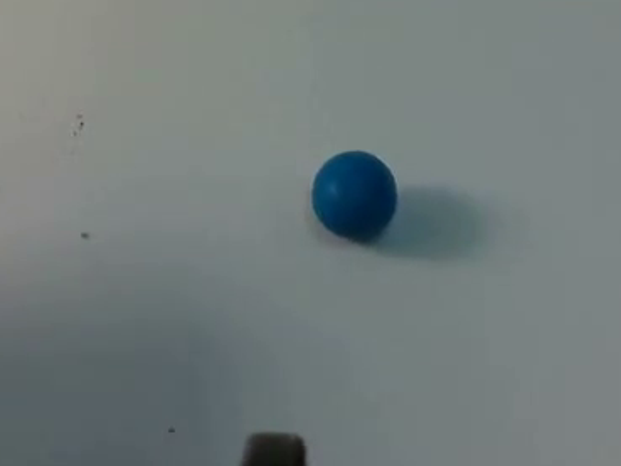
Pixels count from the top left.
Need depth of the spot at (167, 291) from the camera. Answer: 50.5 cm
Which sits further from the lens, the spot at (192, 7) or the spot at (571, 241)? Answer: The spot at (192, 7)
how far away is the spot at (441, 273) from the camera in this shot Answer: 51.0 cm
What's the spatial distance between the spot at (571, 241) and the spot at (192, 7)? Answer: 27.0 cm
